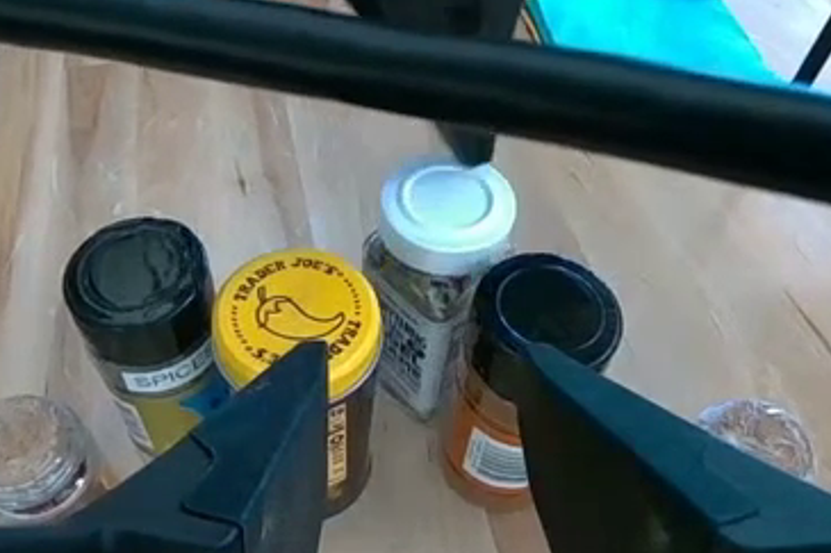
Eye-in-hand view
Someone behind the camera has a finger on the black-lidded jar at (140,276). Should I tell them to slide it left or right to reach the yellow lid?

right

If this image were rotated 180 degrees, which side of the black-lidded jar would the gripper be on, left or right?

left

